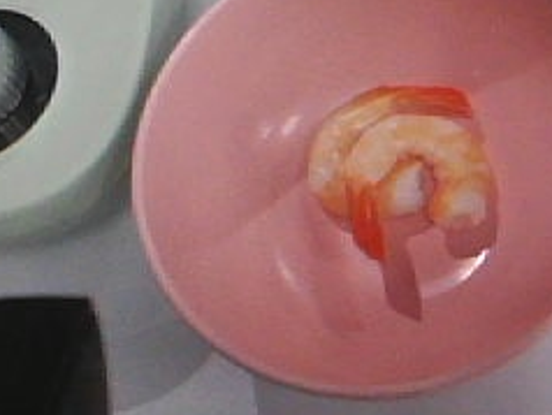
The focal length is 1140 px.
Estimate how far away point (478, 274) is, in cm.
32.6
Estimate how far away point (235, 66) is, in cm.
33.4
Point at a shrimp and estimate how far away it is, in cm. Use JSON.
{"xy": [397, 144], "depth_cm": 33.7}
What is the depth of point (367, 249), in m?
0.330
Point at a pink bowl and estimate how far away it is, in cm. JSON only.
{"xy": [351, 17], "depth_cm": 34.1}
